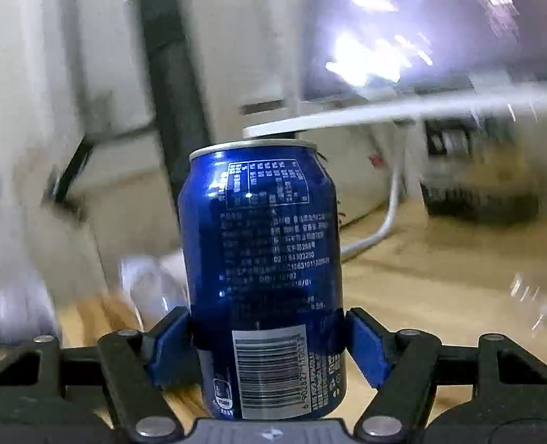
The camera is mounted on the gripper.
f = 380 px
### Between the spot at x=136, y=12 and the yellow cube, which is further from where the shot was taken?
The camera can't see the yellow cube from here.

